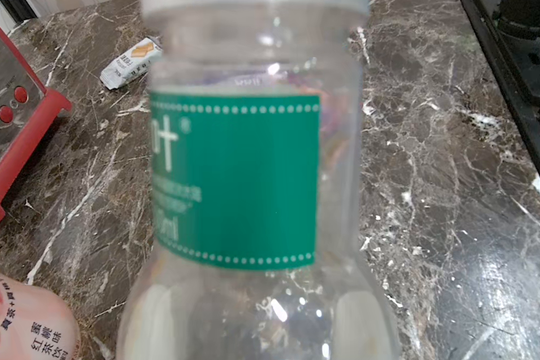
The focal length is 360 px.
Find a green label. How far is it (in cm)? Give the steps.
Position in the image: (235, 149)
Edge pixels: (232, 268), (235, 96)
Apparent size = √((235 - 232)² + (268 - 96)²) = 172 px
Real size ≈ 2.7 cm
Distance from the camera = focal length · real size / apparent size = 360 · 2.7 / 172 = 5.7 cm
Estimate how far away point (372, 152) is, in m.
0.299
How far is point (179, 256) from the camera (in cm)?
6.6
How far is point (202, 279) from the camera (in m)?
0.064
